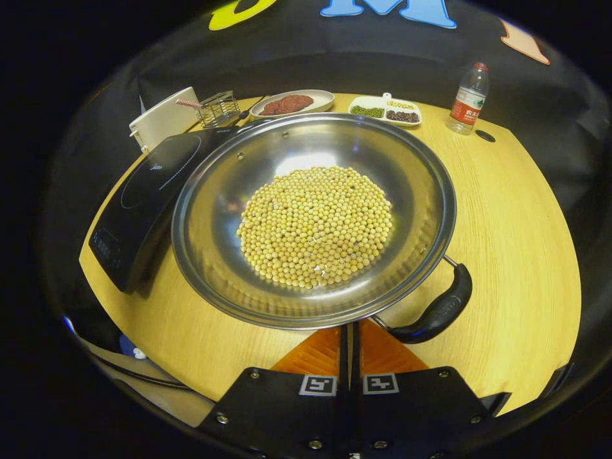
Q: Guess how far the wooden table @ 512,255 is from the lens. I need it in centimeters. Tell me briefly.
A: That's 15.6 centimeters.
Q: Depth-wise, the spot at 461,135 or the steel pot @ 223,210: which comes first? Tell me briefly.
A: It looks like the steel pot @ 223,210 is nearer.
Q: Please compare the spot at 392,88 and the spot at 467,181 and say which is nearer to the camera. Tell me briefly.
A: That's the spot at 467,181.
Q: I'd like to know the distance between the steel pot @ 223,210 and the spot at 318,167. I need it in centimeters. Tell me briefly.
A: I'd say 12.6 centimeters.
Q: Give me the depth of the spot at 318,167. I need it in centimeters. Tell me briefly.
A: The camera is 24.4 centimeters from the spot at 318,167.
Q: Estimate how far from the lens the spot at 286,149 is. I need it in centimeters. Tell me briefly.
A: Estimated at 24.3 centimeters.
